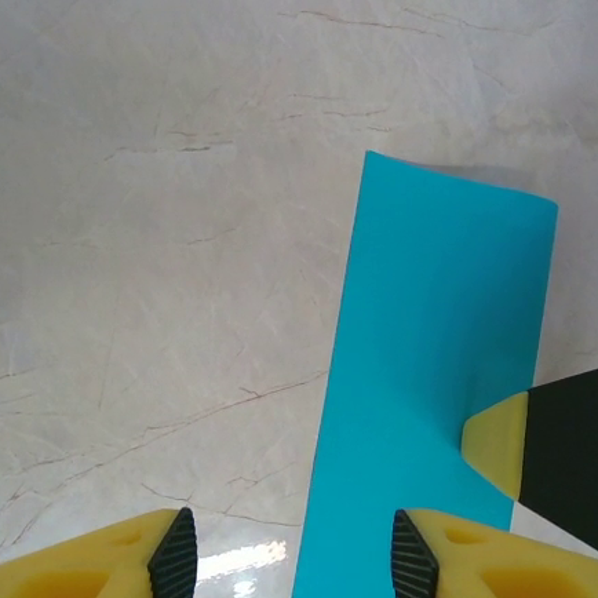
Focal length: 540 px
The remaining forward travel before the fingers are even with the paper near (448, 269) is fourteen centimetres.
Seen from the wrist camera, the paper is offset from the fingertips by six centimetres to the right.
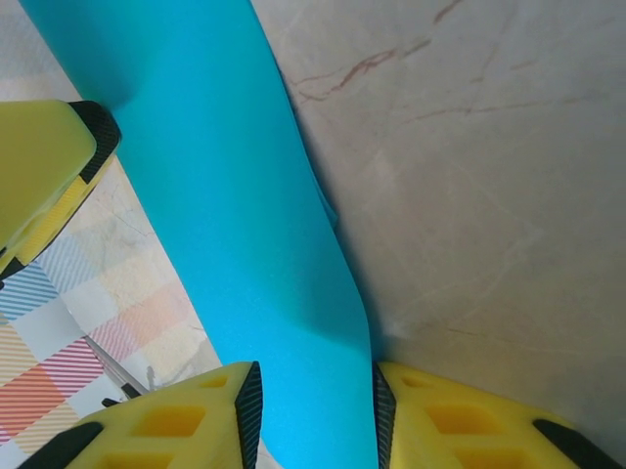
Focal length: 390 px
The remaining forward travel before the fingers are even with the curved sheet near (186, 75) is three centimetres.
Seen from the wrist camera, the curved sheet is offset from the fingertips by three centimetres to the left.
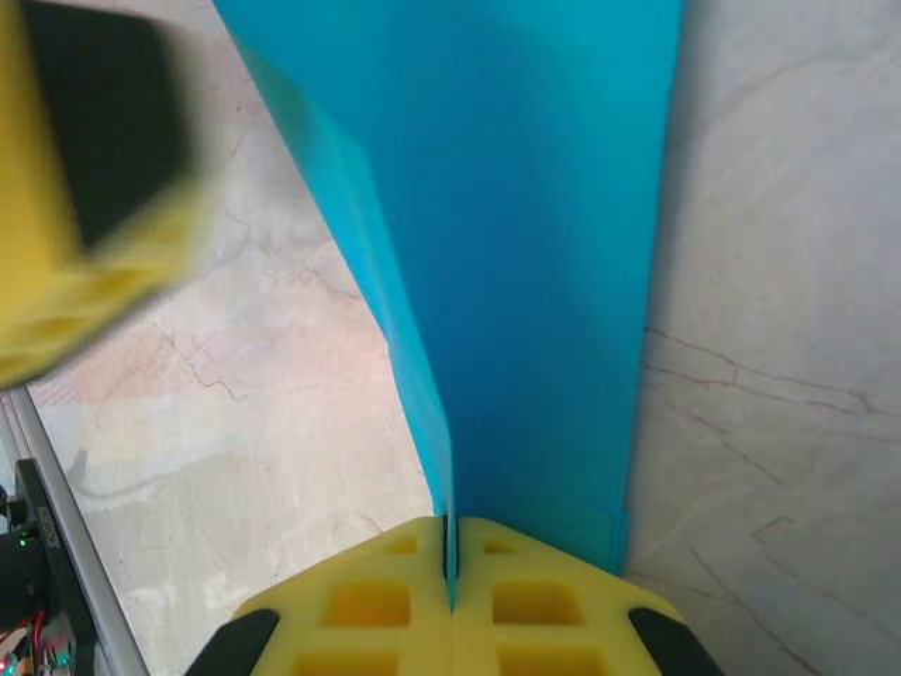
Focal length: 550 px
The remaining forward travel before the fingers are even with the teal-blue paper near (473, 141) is two centimetres.
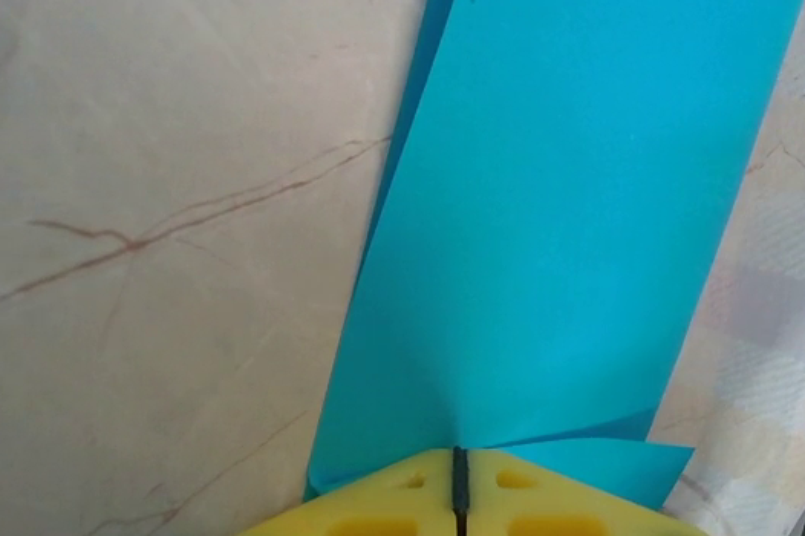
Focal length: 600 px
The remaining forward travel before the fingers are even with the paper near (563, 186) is two centimetres.
